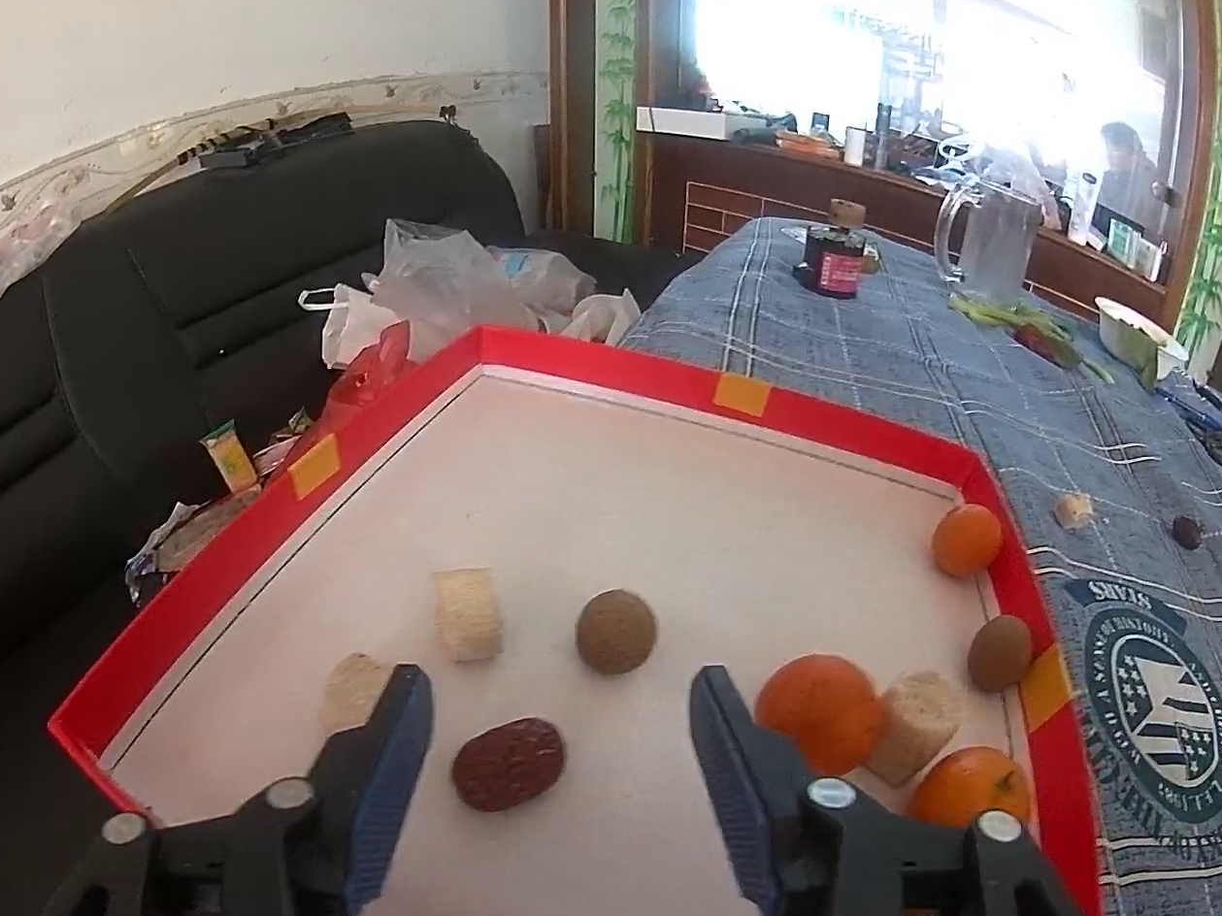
the brown round fruit range from camera	15.7 cm
the orange range from camera	12.7 cm
the red tray range from camera	25.9 cm
the pale chunk range from camera	15.7 cm
the red date range from camera	12.6 cm
straight-line distance the brown round fruit at column 616, row 631 to the red date at column 510, row 765	4.7 cm
the pale chunk width estimate	1.8 cm
the brown round fruit width	2.2 cm
